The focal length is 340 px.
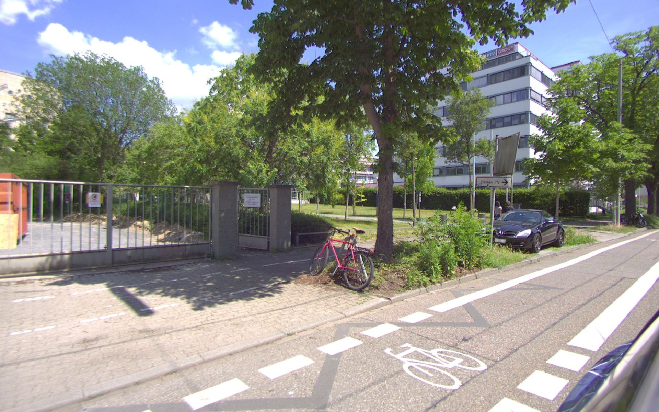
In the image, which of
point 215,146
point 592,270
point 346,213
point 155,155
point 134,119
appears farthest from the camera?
point 134,119

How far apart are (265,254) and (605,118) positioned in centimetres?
2987

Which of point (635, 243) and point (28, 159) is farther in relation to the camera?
point (28, 159)

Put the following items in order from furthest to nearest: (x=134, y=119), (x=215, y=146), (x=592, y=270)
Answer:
(x=134, y=119)
(x=215, y=146)
(x=592, y=270)

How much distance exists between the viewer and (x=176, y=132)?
23.2 meters

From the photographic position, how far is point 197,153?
517 inches

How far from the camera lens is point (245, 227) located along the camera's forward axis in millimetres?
11958

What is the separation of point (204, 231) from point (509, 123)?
48.6 m

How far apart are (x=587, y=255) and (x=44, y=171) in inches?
1728

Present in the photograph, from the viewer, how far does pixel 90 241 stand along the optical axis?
1503 cm

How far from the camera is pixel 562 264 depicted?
8858 millimetres

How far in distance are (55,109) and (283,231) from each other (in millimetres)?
28720

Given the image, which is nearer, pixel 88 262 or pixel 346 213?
pixel 88 262

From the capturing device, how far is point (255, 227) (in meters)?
10.4

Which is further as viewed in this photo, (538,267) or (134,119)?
(134,119)

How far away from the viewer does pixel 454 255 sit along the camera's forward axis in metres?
7.00

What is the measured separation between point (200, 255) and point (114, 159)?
28008 millimetres

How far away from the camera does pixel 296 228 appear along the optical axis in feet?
35.7

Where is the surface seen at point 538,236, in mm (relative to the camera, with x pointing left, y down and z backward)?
(-6619, 1038, -10596)

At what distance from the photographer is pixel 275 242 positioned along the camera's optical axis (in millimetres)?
9840

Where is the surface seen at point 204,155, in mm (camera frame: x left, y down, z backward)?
(5467, -2030, -15465)

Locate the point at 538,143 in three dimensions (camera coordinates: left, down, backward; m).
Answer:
(-8.96, -2.36, -14.33)

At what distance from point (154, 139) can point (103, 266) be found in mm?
16368
